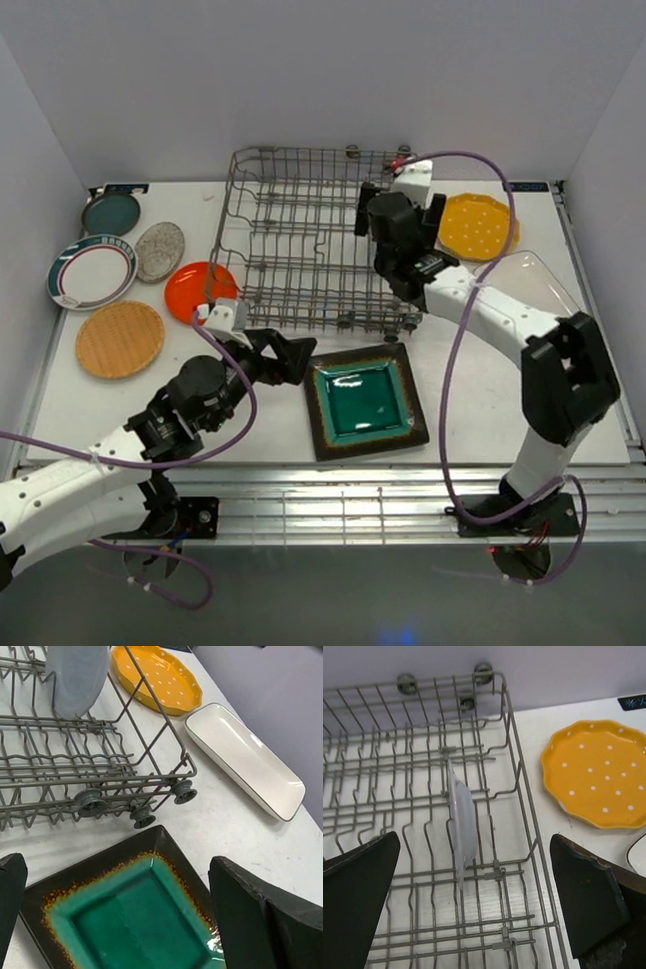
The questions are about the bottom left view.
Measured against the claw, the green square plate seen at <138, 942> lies right.
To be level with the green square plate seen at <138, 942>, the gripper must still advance 46 millimetres.
